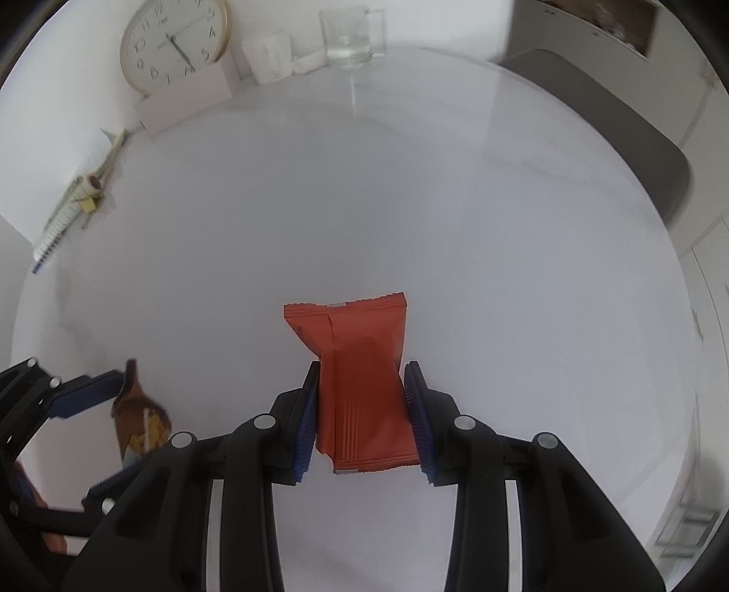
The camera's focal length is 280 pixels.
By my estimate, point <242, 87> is 387 mm from the camera.
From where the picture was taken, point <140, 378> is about 185 mm away.
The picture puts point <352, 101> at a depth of 314 mm.
